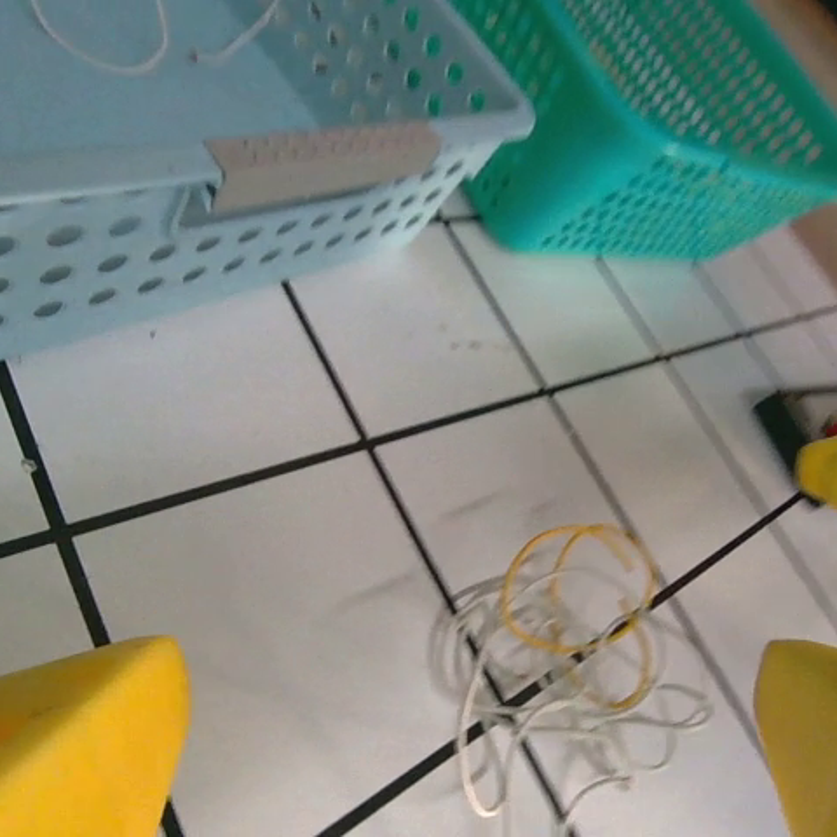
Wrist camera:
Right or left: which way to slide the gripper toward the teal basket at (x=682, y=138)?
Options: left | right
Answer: right
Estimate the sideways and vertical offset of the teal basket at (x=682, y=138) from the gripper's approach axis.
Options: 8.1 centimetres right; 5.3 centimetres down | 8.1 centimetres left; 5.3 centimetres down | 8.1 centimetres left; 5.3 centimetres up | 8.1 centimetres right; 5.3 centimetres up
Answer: 8.1 centimetres right; 5.3 centimetres up
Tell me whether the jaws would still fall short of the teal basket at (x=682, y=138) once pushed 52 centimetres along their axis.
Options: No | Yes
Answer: No
